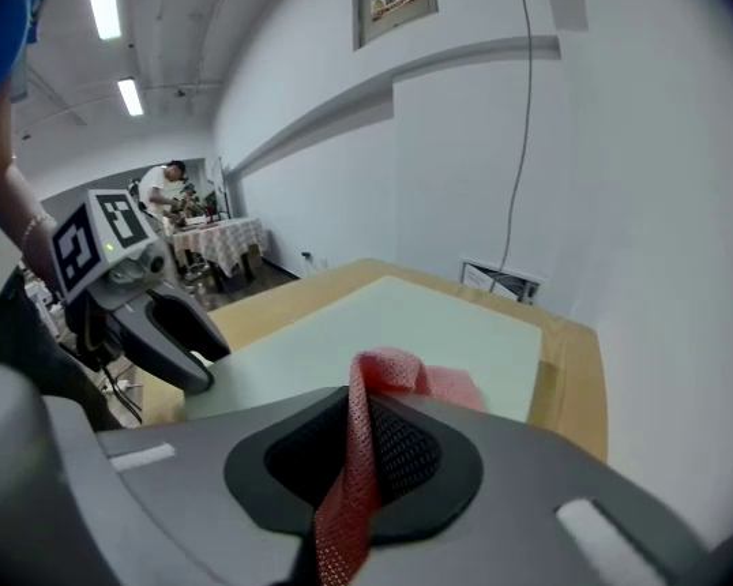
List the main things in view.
There is a pink cloth in a grey gripper, another gripper with a marker cube, a table with a pale board on it, a hanging cable, ceiling lights, and a person by a table with a checkered cloth.
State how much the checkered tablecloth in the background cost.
Can't tell from the photo.
How much distance separates the camera from the cloth located at [395, 372] in millimeters?
Roughly 112 mm
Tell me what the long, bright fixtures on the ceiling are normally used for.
They are used to light up the room.
How far would I have to move to get from the surface at [339, 243] to the surface at [258, 281] in a straight line in millimeters?
Roughly 1449 mm
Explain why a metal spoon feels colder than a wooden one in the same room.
Metal conducts heat away from your hand faster than wood does.
What's the 3D distance the surface at [534, 181] to the surface at [315, 216] in millimeters?
Roughly 1456 mm
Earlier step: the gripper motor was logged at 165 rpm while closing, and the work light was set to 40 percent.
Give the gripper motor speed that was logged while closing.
165 rpm
Distance from the board located at [387, 325] to the cloth located at [395, 372] in millimeters?
Roughly 124 mm
